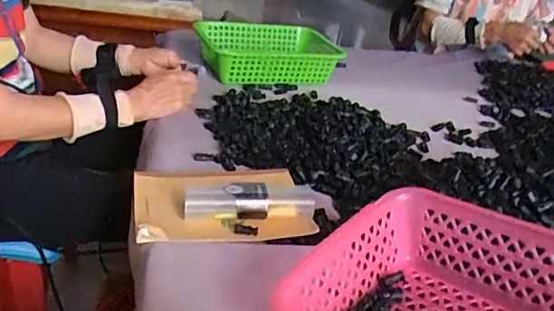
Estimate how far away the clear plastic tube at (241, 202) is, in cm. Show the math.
Endpoints: (183, 200), (315, 201)
Actual size ≈ 15.6 cm
Size in the image = √((315 − 183)² + (201 − 200)²) = 132 px
Focal length ≈ 500 px
Distance = focal length × actual size / size in the image = 500 × 15.6 / 132 = 59.1 cm
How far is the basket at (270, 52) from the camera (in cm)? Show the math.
Endpoints: (201, 52), (347, 52)
Actual size ≈ 32.3 cm
Size in the image = 347 − 201 = 146 px
Distance = focal length × actual size / size in the image = 500 × 32.3 / 146 = 110.6 cm
